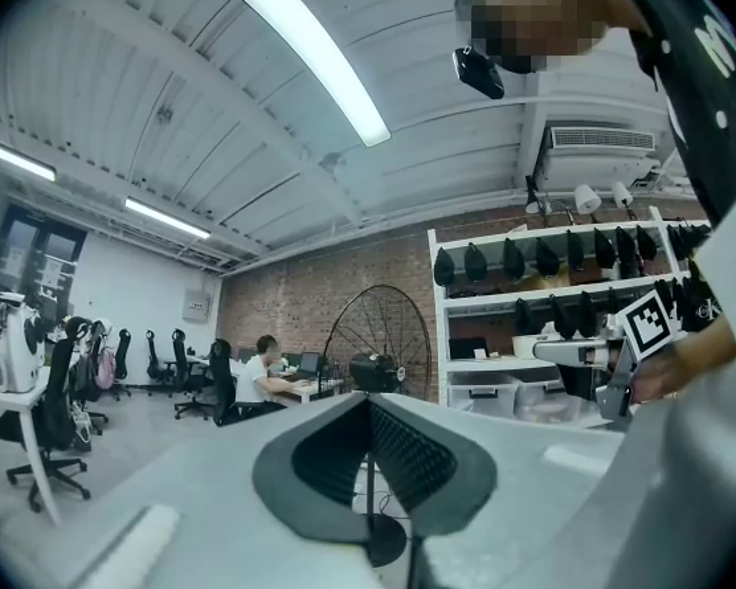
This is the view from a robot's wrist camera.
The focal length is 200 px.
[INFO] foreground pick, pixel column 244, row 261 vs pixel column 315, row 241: Pixel column 315, row 241.
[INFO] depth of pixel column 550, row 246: 1.1 m.
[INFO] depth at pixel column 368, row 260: 2.3 m.
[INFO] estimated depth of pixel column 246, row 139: 1.3 m.
